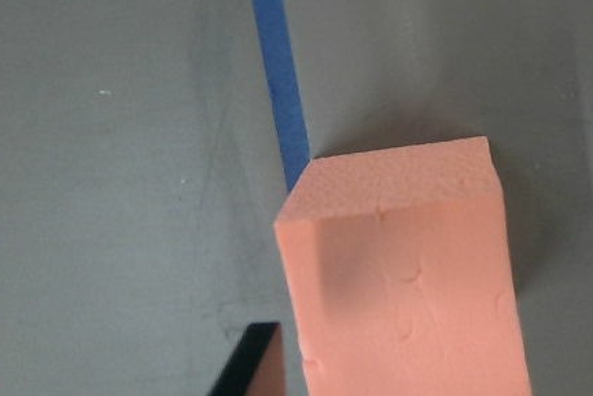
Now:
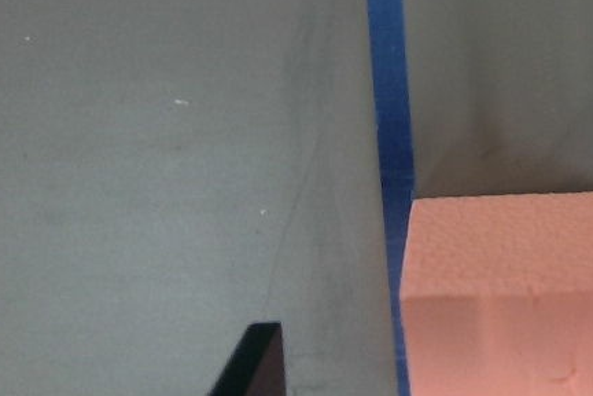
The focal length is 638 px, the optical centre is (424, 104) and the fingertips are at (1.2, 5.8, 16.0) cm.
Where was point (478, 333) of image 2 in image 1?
[339, 248]
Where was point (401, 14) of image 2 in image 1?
[281, 2]
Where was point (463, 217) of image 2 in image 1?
[346, 167]
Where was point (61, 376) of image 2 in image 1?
[30, 333]
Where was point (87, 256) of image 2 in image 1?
[40, 229]
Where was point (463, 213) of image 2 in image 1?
[348, 165]
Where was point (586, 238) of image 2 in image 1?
[438, 170]
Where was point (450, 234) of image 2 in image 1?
[331, 179]
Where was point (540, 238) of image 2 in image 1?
[402, 174]
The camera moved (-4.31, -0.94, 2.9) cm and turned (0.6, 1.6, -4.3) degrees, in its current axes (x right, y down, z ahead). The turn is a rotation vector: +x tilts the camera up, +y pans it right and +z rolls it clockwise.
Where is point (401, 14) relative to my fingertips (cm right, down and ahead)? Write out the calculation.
Same point in image 1: (281, 2)
Lens distortion: small
Without the rotation = (281, 2) rotated by (-0.6, -1.6, 4.3) degrees = (270, -3)
Shift in x = 270 − 401 = -131 px
Pixels from centre = 270 − 424 = -154 px
Depth = (focal length × move right − pixels from centre × move ahead) / shift = (638 × (-4.31) − (-154) × 2.9) / (-131) = (-2749.78 − (-446.6)) / (-131) = -2303.18 / (-131) = 17.6 cm
Right of the camera = (x − centre x) × depth / focal length = (401 − 424) × 17.6 / 638 = -0.6 cm
Down from the camera = (y − centre y) × depth / focal length = (14 − 104) × 17.6 / 638 = -2.5 cm
From the fingertips = (right, down, depth) − fingertips = (-0.6, -2.5, 17.6) − (1.2, 5.8, 16.0) = (-1.8, -8.3, 1.6) cm
Would closing now pinch that exact spot? no
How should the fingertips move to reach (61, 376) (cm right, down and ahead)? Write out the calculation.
Same point in image 1: (30, 333)
Lens distortion: small
Without the rotation = (30, 333) rotated by (-0.6, -1.6, 4.3) degrees = (-13, 313)
Shift in x = -13 − 61 = -74 px
Pixels from centre = -13 − 424 = -437 px
Depth = (focal length × move right − pixels from centre × move ahead) / shift = (638 × (-4.31) − (-437) × 2.9) / (-74) = (-2749.78 − (-1267.3)) / (-74) = -1482.48 / (-74) = 20.0 cm
Right of the camera = (x − centre x) × depth / focal length = (61 − 424) × 20.0 / 638 = -11.4 cm
Down from the camera = (y − centre y) × depth / focal length = (376 − 104) × 20.0 / 638 = 8.5 cm
From the fingertips = (right, down, depth) − fingertips = (-11.4, 8.5, 20.0) − (1.2, 5.8, 16.0) = (-12.6, 2.7, 4.0) cm
Would closing now pinch that exact spot? no
